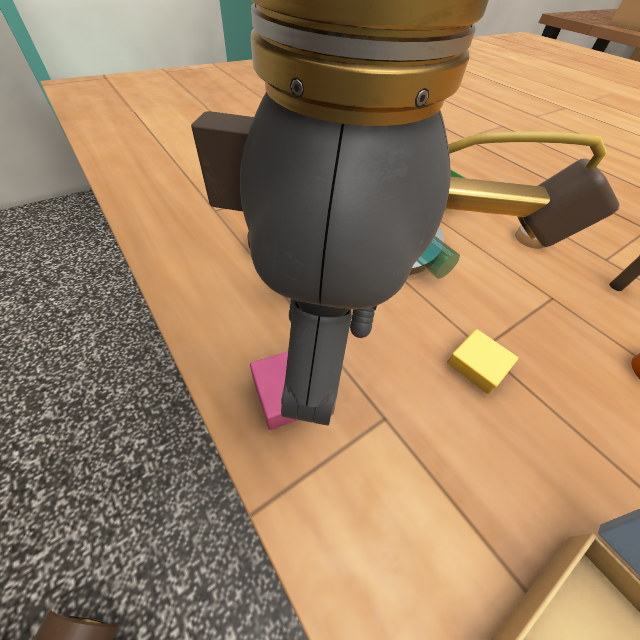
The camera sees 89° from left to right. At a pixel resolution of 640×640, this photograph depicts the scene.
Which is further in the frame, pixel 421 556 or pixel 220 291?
pixel 220 291

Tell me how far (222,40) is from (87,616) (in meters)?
2.35

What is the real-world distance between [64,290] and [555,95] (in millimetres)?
1852

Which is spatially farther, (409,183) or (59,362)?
(59,362)

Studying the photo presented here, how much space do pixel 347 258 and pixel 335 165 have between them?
0.03 metres

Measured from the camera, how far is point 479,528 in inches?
9.50

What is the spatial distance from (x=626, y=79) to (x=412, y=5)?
5.307 feet

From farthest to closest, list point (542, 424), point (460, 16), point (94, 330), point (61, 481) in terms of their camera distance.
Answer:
point (94, 330)
point (61, 481)
point (542, 424)
point (460, 16)

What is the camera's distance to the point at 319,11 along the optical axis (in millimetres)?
65

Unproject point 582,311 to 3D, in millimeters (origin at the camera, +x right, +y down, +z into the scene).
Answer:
(316, -10, 390)

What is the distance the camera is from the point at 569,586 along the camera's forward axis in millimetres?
221

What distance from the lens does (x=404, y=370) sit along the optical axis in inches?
12.69

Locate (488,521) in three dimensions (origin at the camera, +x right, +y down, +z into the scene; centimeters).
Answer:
(12.7, 15.2, 24.5)

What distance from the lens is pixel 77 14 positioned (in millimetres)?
1355

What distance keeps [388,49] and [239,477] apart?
26.9cm

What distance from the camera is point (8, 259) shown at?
1430 mm

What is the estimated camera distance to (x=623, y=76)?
1.11m

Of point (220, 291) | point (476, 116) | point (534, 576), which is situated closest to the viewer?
point (534, 576)

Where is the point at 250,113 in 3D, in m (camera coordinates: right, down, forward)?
(-0.150, -0.446, 0.700)

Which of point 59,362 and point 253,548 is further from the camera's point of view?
point 59,362

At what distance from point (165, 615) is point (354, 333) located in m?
0.94

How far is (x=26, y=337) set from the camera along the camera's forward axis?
119.0 centimetres

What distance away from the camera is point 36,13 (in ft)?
4.24
